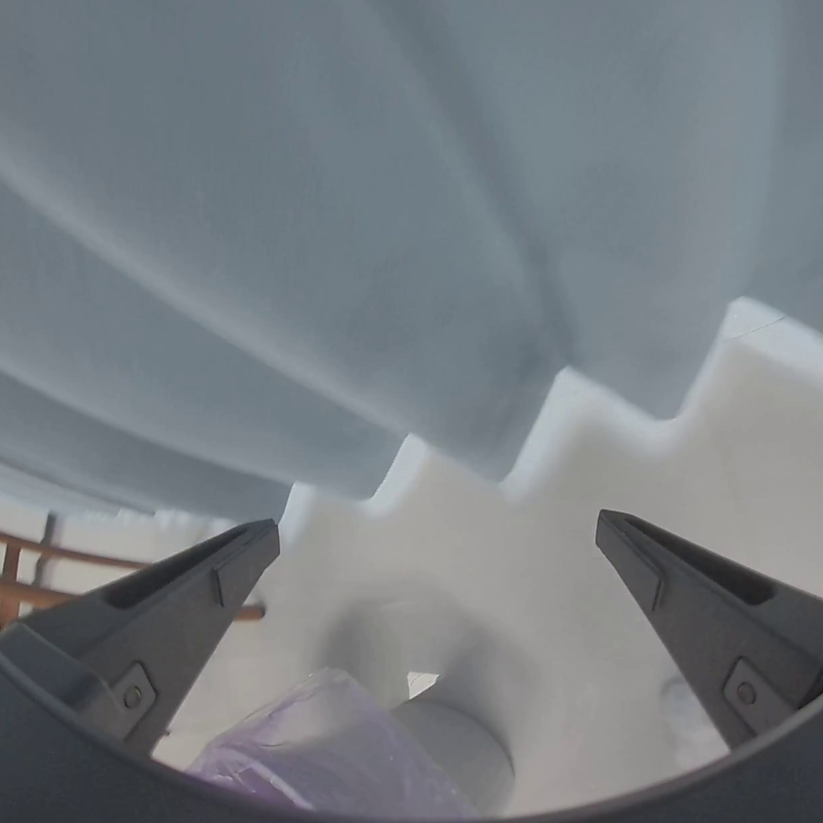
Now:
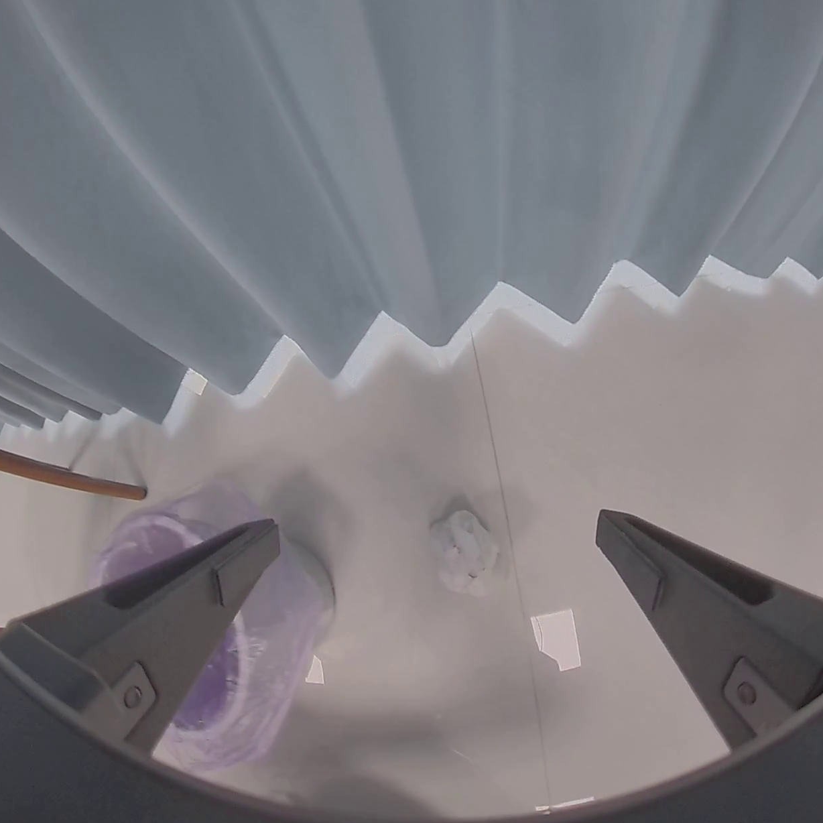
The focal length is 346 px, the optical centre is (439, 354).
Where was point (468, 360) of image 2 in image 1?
[700, 427]
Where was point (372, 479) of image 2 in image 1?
[573, 626]
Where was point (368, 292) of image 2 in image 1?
[542, 342]
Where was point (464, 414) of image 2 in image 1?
[710, 520]
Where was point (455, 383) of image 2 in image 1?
[690, 471]
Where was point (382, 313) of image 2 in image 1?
[564, 371]
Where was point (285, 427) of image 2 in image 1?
[433, 547]
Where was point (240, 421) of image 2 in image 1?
[371, 533]
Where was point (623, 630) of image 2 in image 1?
out of view
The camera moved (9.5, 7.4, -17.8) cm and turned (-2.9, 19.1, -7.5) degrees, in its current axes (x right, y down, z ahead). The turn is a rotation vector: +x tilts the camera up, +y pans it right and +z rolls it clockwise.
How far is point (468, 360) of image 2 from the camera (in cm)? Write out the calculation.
In image 1: (700, 427)
Lens distortion: too large to triangulate
Depth by eye ≈ 52.8 cm
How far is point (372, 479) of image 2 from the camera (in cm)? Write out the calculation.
In image 1: (573, 626)
Lens distortion: too large to triangulate
Depth by eye ≈ 47.8 cm
